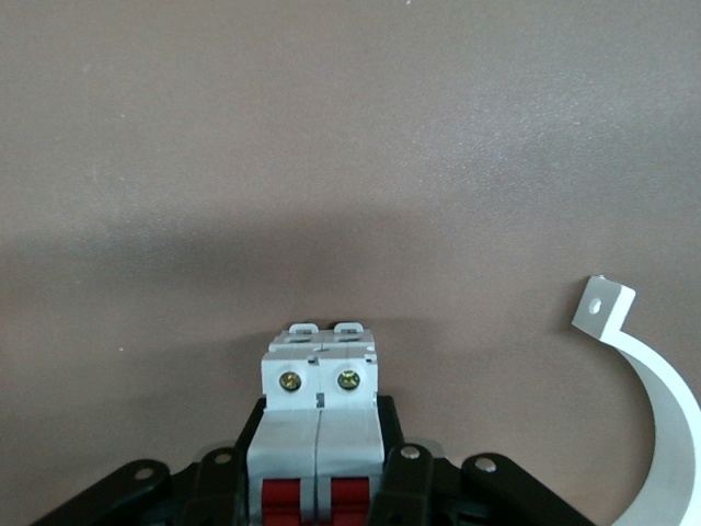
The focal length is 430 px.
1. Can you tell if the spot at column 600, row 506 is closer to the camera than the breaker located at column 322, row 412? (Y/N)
N
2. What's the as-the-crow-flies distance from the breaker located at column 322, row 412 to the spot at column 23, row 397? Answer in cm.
14.0 cm
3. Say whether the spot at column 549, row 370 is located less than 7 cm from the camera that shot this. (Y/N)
N
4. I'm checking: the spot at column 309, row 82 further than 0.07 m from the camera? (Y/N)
Y
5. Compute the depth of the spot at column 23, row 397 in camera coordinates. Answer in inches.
7.0 in
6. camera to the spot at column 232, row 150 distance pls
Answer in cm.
16.0 cm
